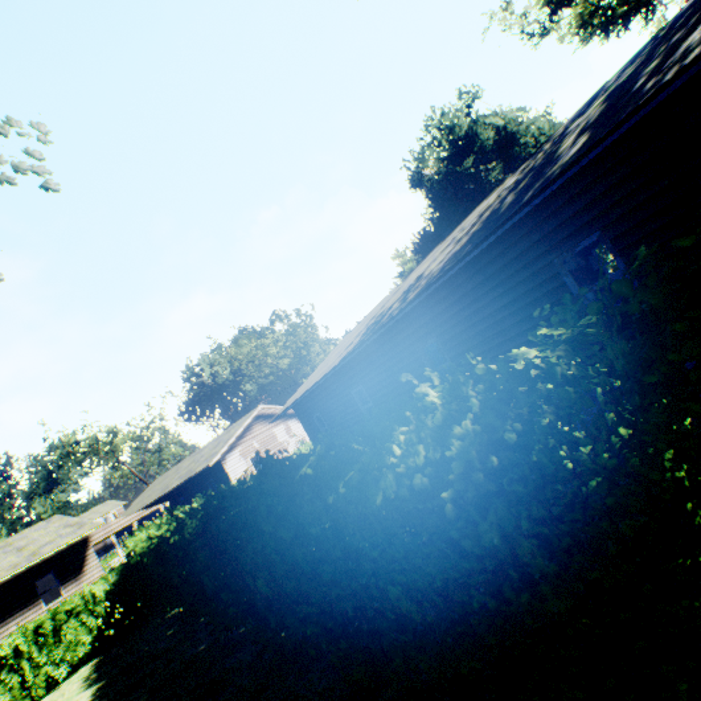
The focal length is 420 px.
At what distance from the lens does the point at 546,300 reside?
8.42 metres

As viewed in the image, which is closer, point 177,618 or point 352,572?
point 352,572

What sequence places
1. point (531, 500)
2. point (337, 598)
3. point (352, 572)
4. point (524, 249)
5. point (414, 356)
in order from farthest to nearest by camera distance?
1. point (414, 356)
2. point (524, 249)
3. point (337, 598)
4. point (352, 572)
5. point (531, 500)

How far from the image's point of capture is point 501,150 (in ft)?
209

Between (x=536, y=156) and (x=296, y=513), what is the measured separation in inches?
423

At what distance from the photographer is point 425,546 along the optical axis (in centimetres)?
347

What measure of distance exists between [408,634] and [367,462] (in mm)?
2149

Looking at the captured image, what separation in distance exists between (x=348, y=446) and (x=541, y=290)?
20.7 feet

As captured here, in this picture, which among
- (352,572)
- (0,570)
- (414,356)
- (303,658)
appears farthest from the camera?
(0,570)

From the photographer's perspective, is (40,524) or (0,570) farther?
(40,524)

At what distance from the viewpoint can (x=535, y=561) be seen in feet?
8.68

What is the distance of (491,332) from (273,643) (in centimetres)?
747

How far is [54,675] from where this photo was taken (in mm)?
14058

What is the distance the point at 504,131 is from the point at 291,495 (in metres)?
70.8

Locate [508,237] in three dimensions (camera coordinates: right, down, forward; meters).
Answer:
(3.18, -2.27, 8.51)

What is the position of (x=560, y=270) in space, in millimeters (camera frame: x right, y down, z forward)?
(3922, -1495, 7937)

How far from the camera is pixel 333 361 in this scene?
16.0 metres

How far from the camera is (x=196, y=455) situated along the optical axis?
125ft

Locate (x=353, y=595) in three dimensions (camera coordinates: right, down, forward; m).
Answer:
(0.04, 2.59, 4.50)

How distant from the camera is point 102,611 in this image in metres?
15.6

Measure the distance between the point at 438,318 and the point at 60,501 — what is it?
9215 cm

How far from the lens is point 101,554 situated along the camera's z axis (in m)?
69.9

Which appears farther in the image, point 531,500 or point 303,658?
point 303,658
